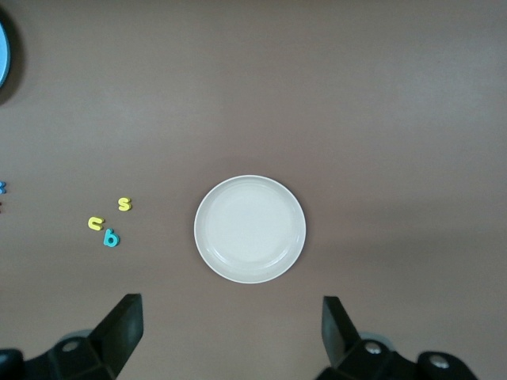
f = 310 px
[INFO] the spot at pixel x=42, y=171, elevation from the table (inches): 0
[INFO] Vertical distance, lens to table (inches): 22
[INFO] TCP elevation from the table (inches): 16
